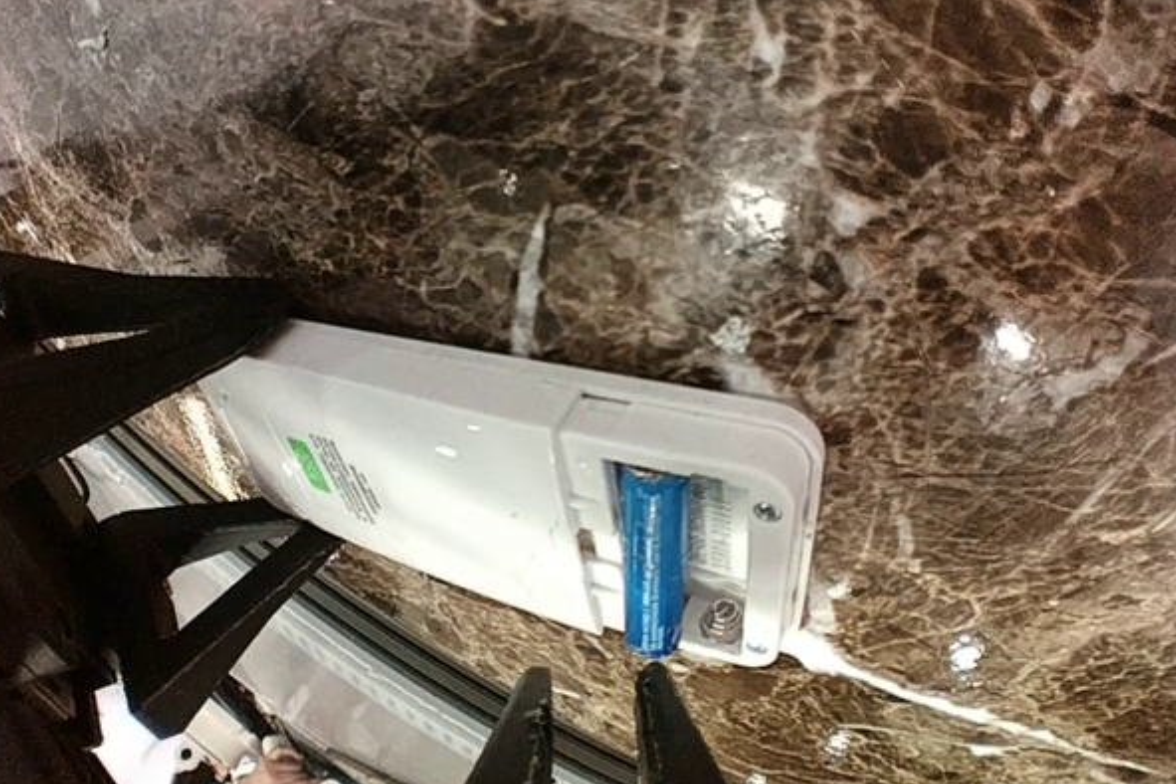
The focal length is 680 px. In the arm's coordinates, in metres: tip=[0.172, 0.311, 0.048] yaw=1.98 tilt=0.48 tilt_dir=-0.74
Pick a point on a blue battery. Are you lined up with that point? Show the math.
Blue battery: at (651, 560)
Going straight down, the gripper lands at: (642, 603)
Gap right in the picture ≈ 0.000 m
Gap up in the picture ≈ 0.011 m
Picture right, in the arm's axes = (cos(yaw), sin(yaw)) = (cos(1.98), sin(1.98)) = (-0.398, 0.917)
Picture up, in the arm's axes = (-sin(yaw), cos(yaw)) = (-0.917, -0.398)
Move = gap right × picture right + gap up × picture up = 0.000 × (-0.398, 0.917) + 0.011 × (-0.917, -0.398) = (-0.010, -0.004) m
Target = tip + move = (0.172, 0.311) + (-0.010, -0.004) = (0.162, 0.307) m
Length of the move = √((-0.010)² + (-0.004)²) = 0.011 m
Lined up (within 0.02 m)? 0.011 < 0.02, so yes
